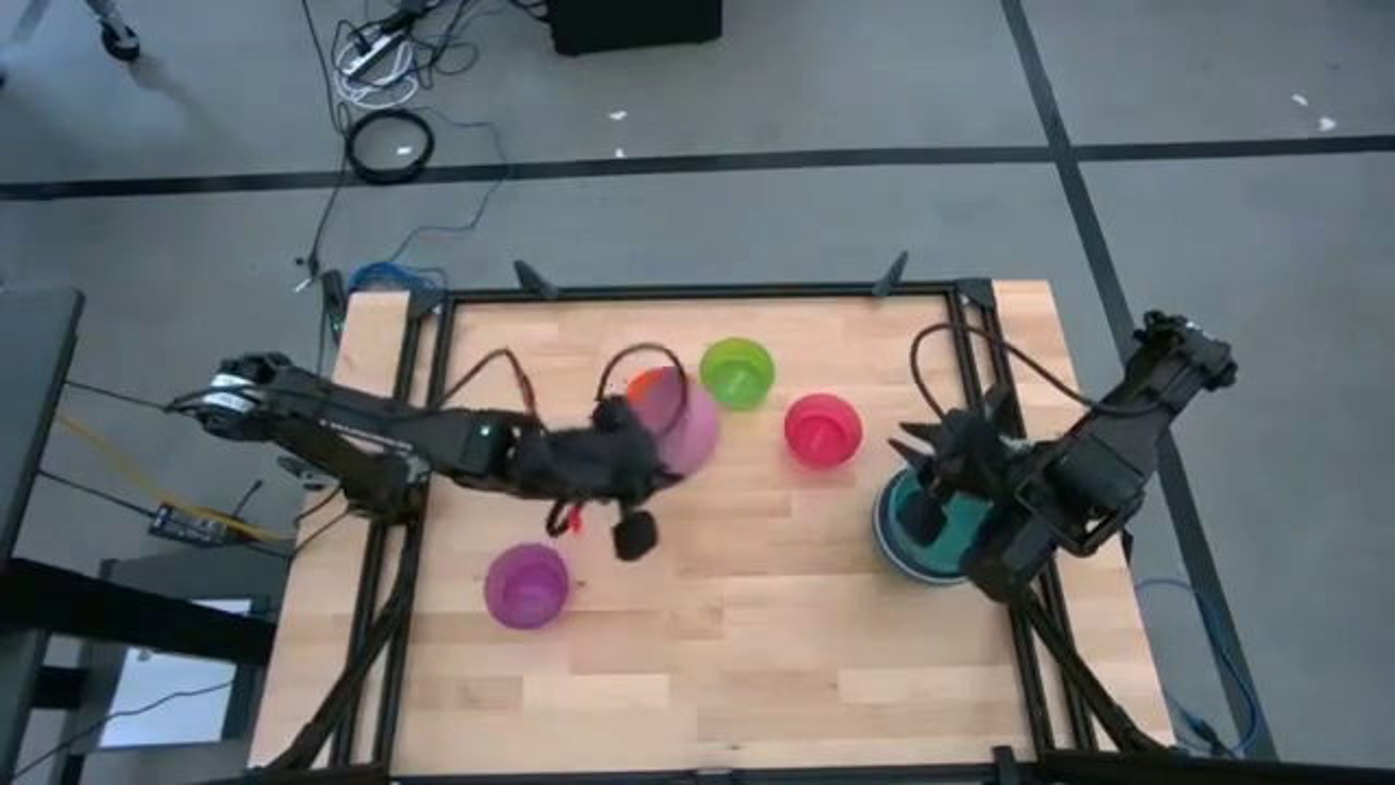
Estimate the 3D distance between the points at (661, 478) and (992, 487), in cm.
35.6
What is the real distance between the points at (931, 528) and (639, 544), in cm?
29.9
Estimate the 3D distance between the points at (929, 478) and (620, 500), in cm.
33.1
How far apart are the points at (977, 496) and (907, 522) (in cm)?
7.3
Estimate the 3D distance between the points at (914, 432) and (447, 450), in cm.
49.3
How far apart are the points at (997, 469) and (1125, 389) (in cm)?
23.2
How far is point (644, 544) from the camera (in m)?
0.731
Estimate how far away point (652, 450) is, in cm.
73.6
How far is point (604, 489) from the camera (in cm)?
75.5
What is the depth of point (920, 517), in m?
0.683
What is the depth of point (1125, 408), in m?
0.604
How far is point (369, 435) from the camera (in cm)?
66.7
